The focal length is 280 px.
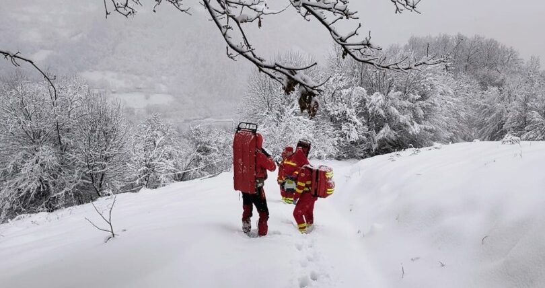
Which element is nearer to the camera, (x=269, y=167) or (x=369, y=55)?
(x=369, y=55)

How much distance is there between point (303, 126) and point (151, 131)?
533 inches

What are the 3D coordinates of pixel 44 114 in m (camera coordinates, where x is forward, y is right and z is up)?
(18.70, -15.29, 2.00)

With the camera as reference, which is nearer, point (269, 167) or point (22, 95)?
point (269, 167)

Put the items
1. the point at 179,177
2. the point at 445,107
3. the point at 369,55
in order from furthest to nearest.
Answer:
the point at 179,177 > the point at 445,107 > the point at 369,55

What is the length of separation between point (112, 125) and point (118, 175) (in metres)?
3.81

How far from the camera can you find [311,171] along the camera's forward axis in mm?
4746

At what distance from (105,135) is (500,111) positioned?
33545mm

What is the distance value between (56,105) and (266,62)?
22.0m

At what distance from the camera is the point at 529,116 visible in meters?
21.1

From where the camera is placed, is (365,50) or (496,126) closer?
(365,50)

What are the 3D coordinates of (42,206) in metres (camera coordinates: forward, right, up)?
(17.67, -14.57, -3.98)

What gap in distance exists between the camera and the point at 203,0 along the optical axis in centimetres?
240

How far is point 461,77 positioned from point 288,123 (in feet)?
124

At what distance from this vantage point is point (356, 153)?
22172mm

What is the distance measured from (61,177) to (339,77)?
65.4 ft

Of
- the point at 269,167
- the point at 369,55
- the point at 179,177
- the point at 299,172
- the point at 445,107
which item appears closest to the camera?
the point at 369,55

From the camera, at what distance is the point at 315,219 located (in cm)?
587

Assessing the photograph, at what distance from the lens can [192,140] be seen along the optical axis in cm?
3547

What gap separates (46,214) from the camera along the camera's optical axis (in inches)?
338

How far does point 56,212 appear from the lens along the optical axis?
9938 mm

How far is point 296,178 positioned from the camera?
4.91 meters

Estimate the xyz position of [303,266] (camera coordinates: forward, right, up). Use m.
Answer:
(3.44, 0.38, -1.51)
